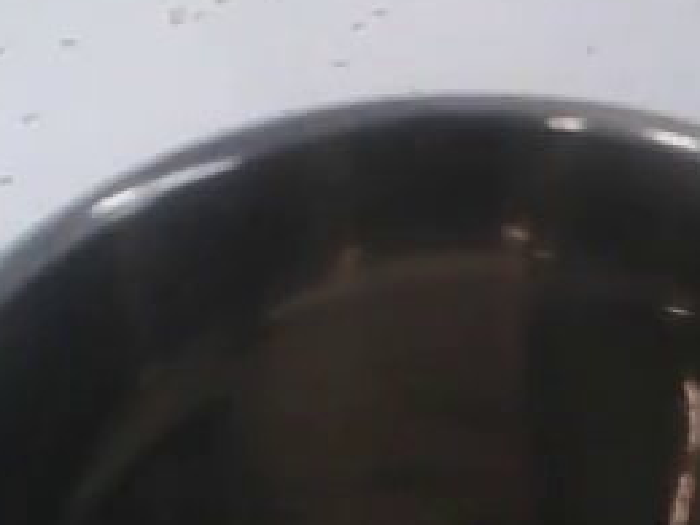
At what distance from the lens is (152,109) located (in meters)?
0.259

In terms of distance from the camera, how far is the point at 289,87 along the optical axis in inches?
10.08

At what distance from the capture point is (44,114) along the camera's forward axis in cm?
26.1

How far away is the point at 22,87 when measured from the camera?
0.864ft

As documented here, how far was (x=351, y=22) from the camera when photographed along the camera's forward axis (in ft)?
0.847

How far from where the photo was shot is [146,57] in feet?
0.859

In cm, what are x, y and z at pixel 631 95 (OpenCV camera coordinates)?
(5.3, -3.2, 24.7)

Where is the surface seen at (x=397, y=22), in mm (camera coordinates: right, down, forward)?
(9, -46, 257)

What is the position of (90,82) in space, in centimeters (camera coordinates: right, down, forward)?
(-5.0, -3.5, 26.2)

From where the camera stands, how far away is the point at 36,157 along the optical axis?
259 millimetres

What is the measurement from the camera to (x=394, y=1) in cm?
25.8

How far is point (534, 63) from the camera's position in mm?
251
